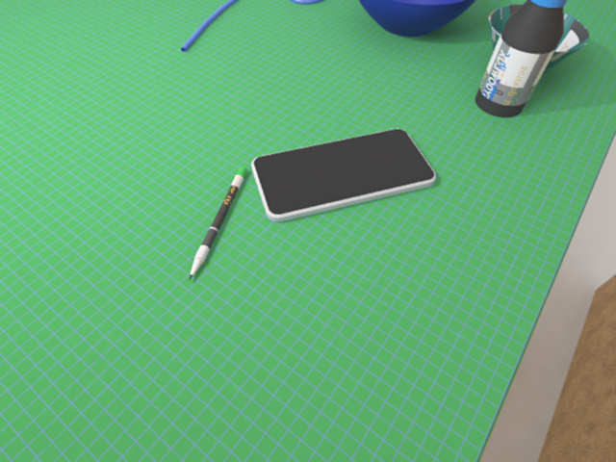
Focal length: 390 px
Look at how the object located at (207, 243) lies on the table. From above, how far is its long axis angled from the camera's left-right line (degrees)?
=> 76
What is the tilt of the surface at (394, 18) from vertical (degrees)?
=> 35
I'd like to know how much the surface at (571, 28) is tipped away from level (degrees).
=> 62
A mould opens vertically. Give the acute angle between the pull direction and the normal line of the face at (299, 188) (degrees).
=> 0
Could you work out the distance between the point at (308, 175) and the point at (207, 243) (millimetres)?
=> 106
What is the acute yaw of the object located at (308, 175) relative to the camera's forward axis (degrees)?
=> 72
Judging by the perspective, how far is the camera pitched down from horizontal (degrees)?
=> 54
